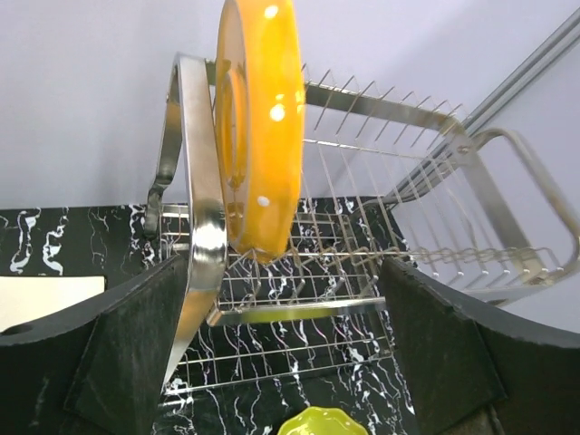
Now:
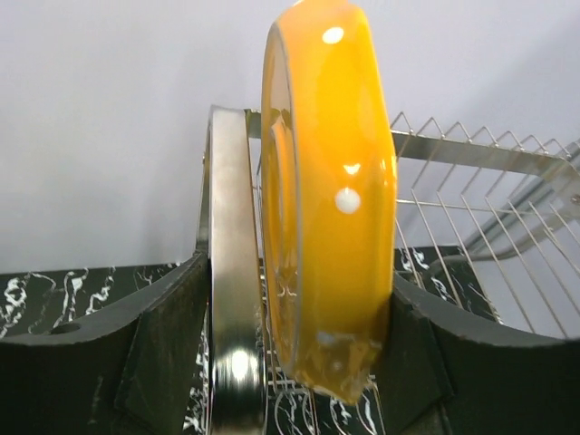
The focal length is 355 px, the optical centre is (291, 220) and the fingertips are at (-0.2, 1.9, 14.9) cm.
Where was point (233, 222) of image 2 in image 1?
[200, 137]
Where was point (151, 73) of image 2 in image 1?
[114, 23]
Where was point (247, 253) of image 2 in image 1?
[212, 157]
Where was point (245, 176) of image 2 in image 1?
[207, 107]
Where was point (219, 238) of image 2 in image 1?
[192, 147]
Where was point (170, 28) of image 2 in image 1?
out of view
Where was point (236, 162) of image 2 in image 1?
[200, 97]
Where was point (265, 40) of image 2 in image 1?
[221, 7]
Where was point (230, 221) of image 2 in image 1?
[198, 137]
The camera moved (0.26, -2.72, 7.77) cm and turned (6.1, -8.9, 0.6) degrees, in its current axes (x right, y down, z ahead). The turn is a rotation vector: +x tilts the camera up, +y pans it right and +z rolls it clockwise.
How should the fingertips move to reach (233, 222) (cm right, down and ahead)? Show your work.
Same point in image 1: (200, 137)
Lens distortion: small
Corrected for the turn = (200, 137) rotated by (-6.1, 8.9, -0.6) degrees = (257, 178)
Parallax in y = 178 - 222 = -44 px
Pixels from centre = 178 - 220 = -42 px
Depth = (focal length · move down - pixels from centre · move ahead) / parallax = (355 · (-2.72) - (-42) · 7.77) / (-44) = (-965.6 - (-326.34)) / (-44) = -639.26 / (-44) = 14.5 cm
Right of the camera = (x - centre x) · depth / focal length = (233 - 291) · 14.5 / 355 = -2.4 cm
Down from the camera = (y - centre y) · depth / focal length = (222 - 220) · 14.5 / 355 = 0.1 cm
Offset = (right, down, depth) - fingertips = (-2.4, 0.1, 14.5) - (-0.2, 1.9, 14.9) = (-2.2, -1.8, -0.4) cm
Between the fingers? maybe
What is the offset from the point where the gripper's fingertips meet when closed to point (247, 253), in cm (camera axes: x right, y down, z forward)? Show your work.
Same point in image 1: (212, 157)
Lens distortion: small
Corrected for the turn = (212, 157) rotated by (-6.1, 8.9, -0.6) degrees = (269, 197)
Parallax in y = 197 - 253 = -56 px
Pixels from centre = 197 - 220 = -23 px
Depth = (focal length · move down - pixels from centre · move ahead) / parallax = (355 · (-2.72) - (-23) · 7.77) / (-56) = (-965.6 - (-178.71)) / (-56) = -786.89 / (-56) = 14.1 cm
Right of the camera = (x - centre x) · depth / focal length = (247 - 291) · 14.1 / 355 = -1.7 cm
Down from the camera = (y - centre y) · depth / focal length = (253 - 220) · 14.1 / 355 = 1.3 cm
Offset = (right, down, depth) - fingertips = (-1.7, 1.3, 14.1) - (-0.2, 1.9, 14.9) = (-1.5, -0.6, -0.8) cm
Between the fingers? maybe
